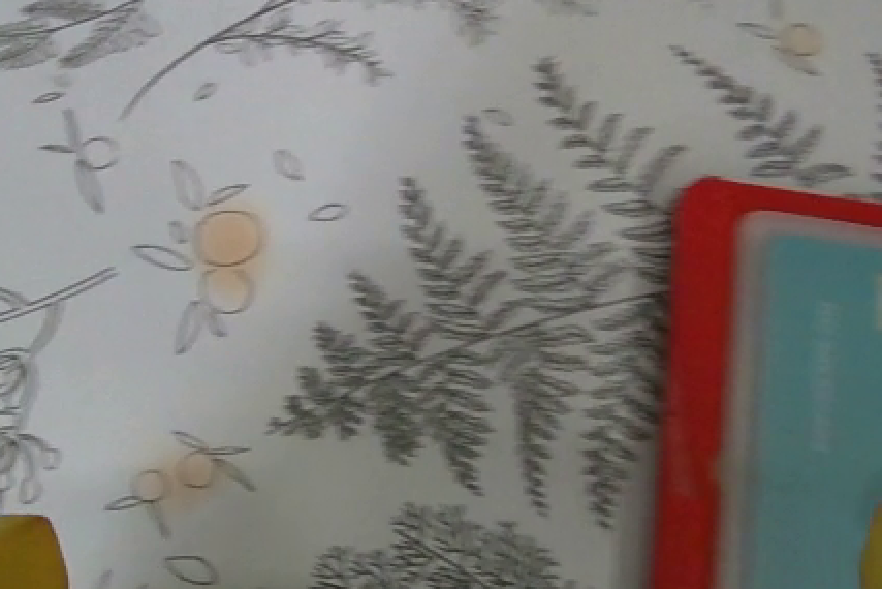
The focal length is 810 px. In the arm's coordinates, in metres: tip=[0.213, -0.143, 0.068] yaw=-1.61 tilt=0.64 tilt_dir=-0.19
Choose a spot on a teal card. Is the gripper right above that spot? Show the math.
Teal card: at (854, 439)
Spot straight below the gripper: (426, 493)
Offset right in the picture ≈ 0.078 m
Offset up in the picture ≈ 0.009 m
Picture right, in the arm's axes = (cos(yaw), sin(yaw)) = (cos(-1.61), sin(-1.61)) = (-0.039, -0.999)
Picture up, in the arm's axes = (-sin(yaw), cos(yaw)) = (0.999, -0.039)
Move = offset right × picture right + offset up × picture up = 0.078 × (-0.039, -0.999) + 0.009 × (0.999, -0.039) = (0.006, -0.078) m
Target = tip + move = (0.213, -0.143) + (0.006, -0.078) = (0.219, -0.221) m
Distance to move = √(0.006² + (-0.078)²) = 0.078 m
Lined up (within 0.02 m)? 0.078 ≥ 0.02, so no
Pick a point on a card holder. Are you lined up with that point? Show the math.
Card holder: at (688, 459)
Spot straight below the gripper: (426, 493)
Offset right in the picture ≈ 0.047 m
Offset up in the picture ≈ 0.006 m
Picture right, in the arm's axes = (cos(yaw), sin(yaw)) = (cos(-1.61), sin(-1.61)) = (-0.039, -0.999)
Picture up, in the arm's axes = (-sin(yaw), cos(yaw)) = (0.999, -0.039)
Move = offset right × picture right + offset up × picture up = 0.047 × (-0.039, -0.999) + 0.006 × (0.999, -0.039) = (0.004, -0.047) m
Target = tip + move = (0.213, -0.143) + (0.004, -0.047) = (0.217, -0.190) m
Distance to move = √(0.004² + (-0.047)²) = 0.047 m
Lined up (within 0.02 m)? 0.047 ≥ 0.02, so no
